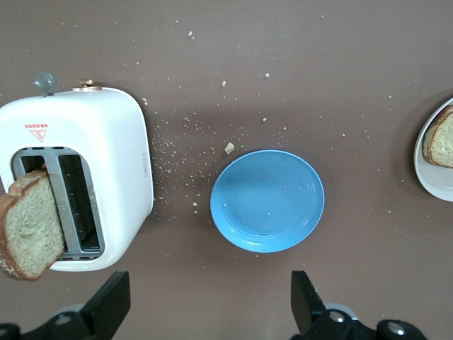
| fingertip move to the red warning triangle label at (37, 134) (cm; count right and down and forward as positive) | -19.5, -9.2, 13.4 |
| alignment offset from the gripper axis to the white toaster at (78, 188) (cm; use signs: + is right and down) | -17.5, -2.9 |
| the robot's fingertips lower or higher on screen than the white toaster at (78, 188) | lower |
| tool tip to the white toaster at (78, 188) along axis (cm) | 17.3 |
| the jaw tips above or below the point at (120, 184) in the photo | below |
